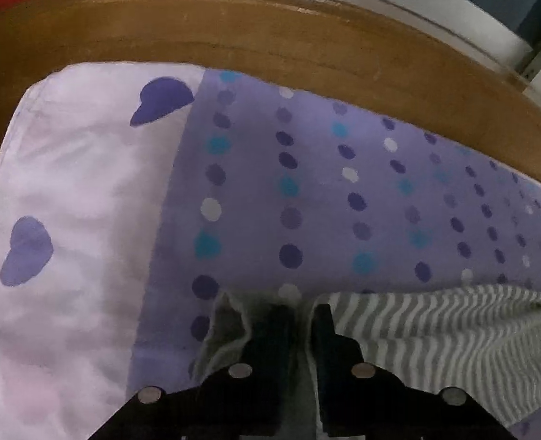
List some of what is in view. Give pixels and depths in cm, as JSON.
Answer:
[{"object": "grey-striped garment", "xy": [424, 337], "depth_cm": 12.4}, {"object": "purple dotted bedsheet", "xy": [328, 183], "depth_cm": 16.8}]

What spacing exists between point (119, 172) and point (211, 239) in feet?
0.217

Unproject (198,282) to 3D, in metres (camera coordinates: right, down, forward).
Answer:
(-0.033, 0.028, 0.127)

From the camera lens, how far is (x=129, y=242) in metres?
0.129

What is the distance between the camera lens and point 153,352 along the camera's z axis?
10.8 centimetres

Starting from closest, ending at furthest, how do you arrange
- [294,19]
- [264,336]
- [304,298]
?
[264,336] < [304,298] < [294,19]

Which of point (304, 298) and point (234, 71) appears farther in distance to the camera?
point (234, 71)

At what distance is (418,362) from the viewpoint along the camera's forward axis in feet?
0.384

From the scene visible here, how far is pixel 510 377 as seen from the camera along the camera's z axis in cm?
11.9

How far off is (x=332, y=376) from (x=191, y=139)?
0.144 metres

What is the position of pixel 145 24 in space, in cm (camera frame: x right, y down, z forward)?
(-9.6, -14.4, 16.8)

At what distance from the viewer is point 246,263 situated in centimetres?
13.6

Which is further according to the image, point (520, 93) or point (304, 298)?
point (520, 93)

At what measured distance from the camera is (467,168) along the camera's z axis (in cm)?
20.8

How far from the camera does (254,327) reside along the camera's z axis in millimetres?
107

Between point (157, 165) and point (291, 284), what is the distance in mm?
96

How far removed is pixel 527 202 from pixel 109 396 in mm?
362

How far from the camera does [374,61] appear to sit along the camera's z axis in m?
0.185
